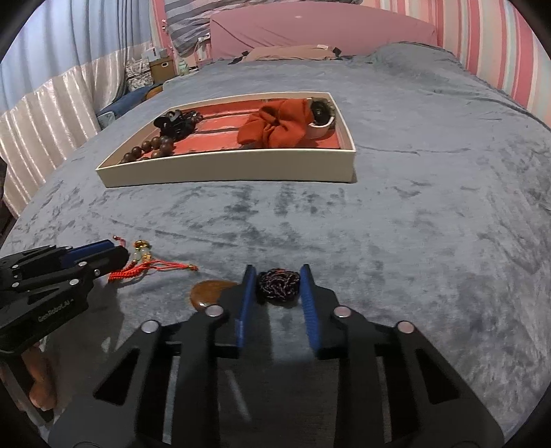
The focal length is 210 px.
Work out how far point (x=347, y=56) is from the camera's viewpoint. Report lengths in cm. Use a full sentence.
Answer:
In camera coordinates, point (x=347, y=56) has a depth of 123.3 cm.
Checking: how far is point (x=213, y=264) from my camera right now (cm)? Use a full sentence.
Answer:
From the viewpoint of this photo, point (x=213, y=264) is 14.3 cm away.
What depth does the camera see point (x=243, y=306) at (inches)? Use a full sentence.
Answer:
Point (x=243, y=306) sits 3.3 in from the camera.
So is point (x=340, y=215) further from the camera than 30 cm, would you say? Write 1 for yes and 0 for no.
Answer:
0
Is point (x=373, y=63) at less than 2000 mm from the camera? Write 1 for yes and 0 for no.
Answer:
1
